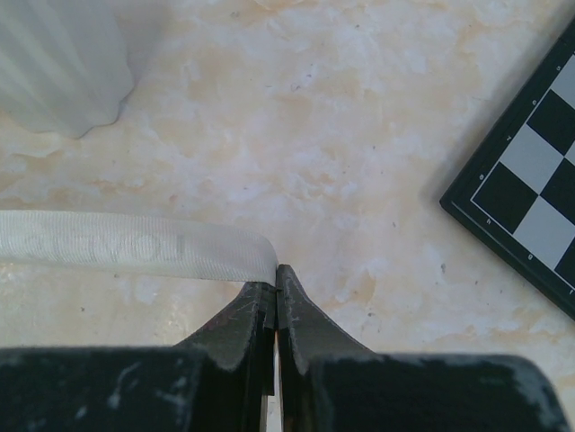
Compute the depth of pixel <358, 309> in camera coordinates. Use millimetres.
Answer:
248 millimetres
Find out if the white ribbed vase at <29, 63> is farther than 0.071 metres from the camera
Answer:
Yes
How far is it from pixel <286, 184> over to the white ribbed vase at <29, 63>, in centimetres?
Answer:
14.8 centimetres
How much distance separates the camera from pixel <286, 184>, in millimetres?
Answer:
253 millimetres
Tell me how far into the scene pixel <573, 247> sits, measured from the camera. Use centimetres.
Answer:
25.5 centimetres
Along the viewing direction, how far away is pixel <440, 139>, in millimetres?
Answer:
276 millimetres
